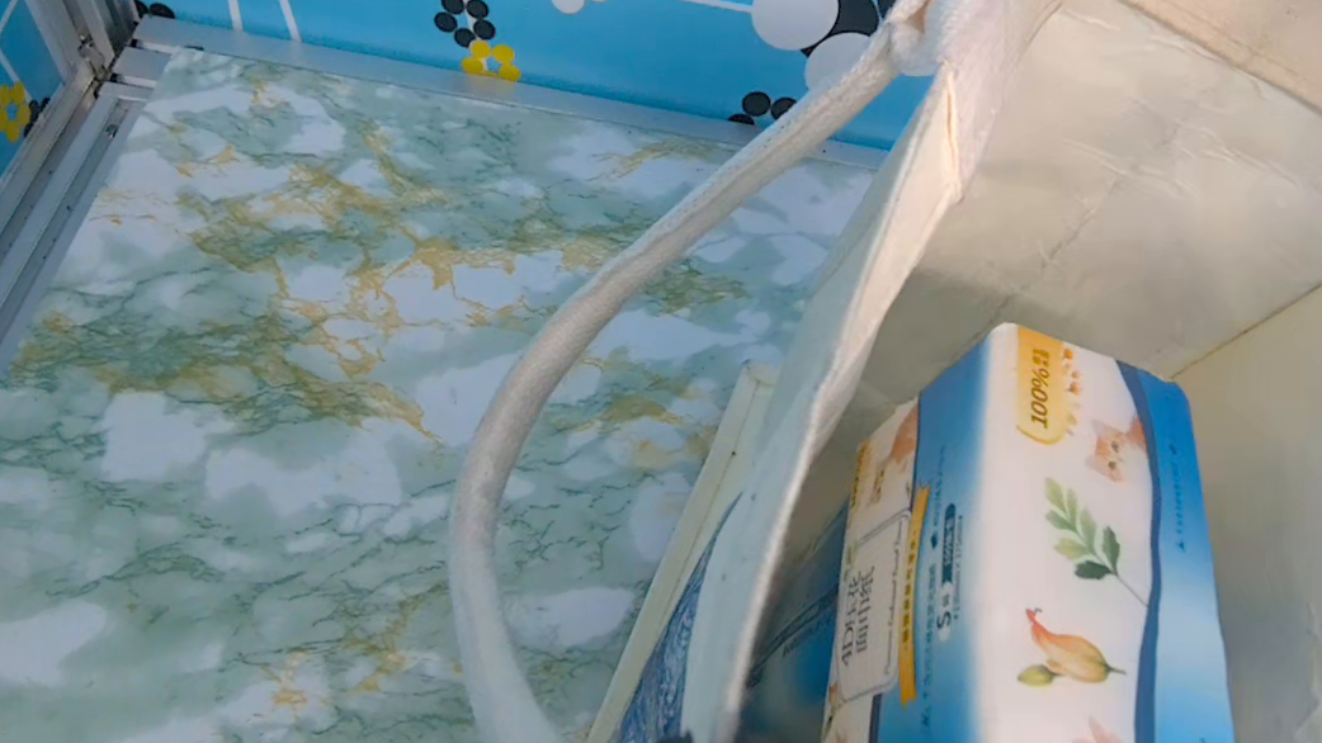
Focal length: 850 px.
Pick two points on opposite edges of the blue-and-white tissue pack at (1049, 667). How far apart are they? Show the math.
Actual size ~ 9.7 cm
Endpoints: (828, 692), (1221, 648)
Apparent size = sqrt((1221 - 828)**2 + (692 - 648)**2) = 395 px
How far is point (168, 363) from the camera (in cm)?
40.6
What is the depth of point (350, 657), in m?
0.36
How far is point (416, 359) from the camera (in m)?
0.44
